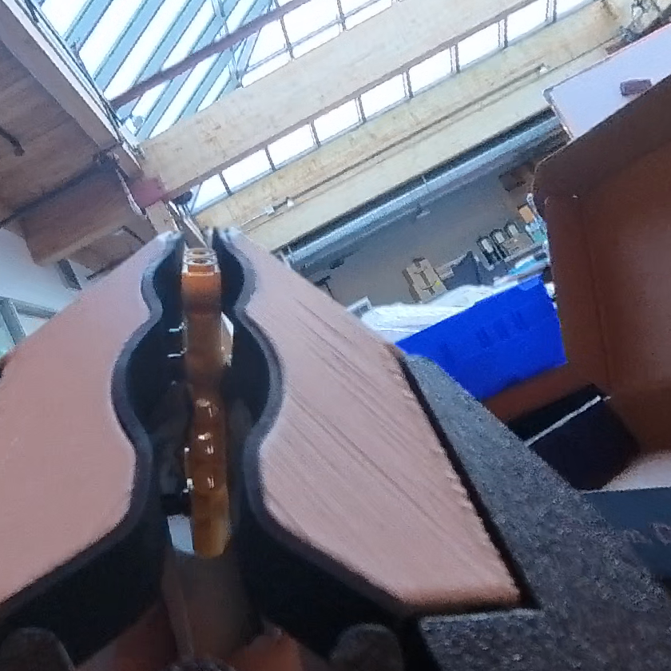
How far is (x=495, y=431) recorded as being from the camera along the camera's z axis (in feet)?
0.302

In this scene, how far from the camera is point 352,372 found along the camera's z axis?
9.7 cm

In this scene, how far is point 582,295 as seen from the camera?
27.07 inches

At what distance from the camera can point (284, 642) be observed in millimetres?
184

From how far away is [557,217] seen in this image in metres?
0.713

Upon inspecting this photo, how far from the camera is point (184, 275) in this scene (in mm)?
120

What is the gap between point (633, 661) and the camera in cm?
6.8

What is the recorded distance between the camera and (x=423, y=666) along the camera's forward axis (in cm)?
6.5

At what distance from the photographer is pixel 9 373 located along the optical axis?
86 mm
